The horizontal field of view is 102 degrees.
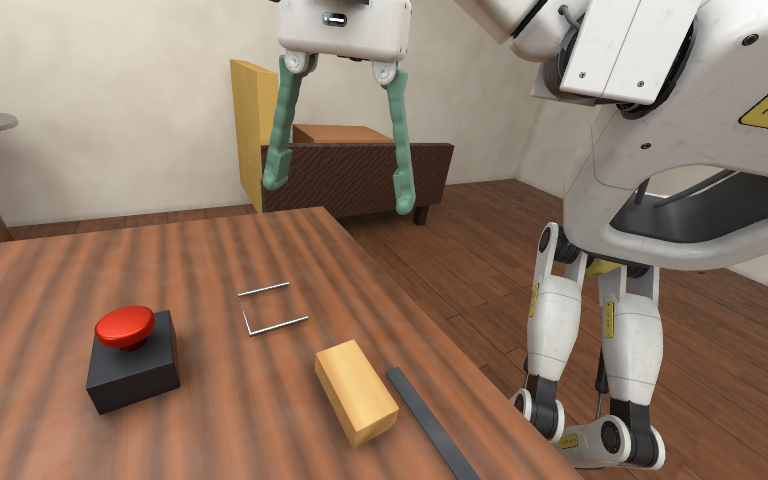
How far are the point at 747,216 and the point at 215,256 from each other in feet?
3.356

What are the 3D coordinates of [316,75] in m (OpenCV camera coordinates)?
(-0.514, -1.253, 2.391)

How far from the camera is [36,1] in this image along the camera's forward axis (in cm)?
154.3

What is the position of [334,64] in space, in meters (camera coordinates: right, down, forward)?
(-0.382, -1.354, 2.421)

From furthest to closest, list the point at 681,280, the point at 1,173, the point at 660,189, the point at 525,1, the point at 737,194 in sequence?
1. the point at 660,189
2. the point at 681,280
3. the point at 1,173
4. the point at 737,194
5. the point at 525,1

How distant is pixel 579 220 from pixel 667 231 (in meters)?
0.206

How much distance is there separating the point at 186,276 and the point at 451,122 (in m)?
3.229

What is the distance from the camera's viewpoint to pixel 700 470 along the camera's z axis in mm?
1198

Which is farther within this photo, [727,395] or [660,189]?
[660,189]

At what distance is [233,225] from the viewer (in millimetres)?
765

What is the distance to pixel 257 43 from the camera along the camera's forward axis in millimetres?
2098

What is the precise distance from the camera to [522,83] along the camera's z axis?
142.04 inches

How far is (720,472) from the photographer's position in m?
1.202

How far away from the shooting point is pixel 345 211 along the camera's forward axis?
83.80 inches

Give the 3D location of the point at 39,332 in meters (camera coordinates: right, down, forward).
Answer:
(-0.485, 0.130, 0.442)

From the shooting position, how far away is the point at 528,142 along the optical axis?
4.177m

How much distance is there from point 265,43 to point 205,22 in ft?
1.166

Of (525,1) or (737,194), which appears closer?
(525,1)

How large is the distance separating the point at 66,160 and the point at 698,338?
12.949 feet

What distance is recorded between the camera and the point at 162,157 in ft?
6.975

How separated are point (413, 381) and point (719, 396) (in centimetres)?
199.3

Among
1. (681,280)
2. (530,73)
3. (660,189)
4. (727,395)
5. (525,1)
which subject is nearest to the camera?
(525,1)

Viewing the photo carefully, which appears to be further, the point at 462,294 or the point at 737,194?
the point at 462,294
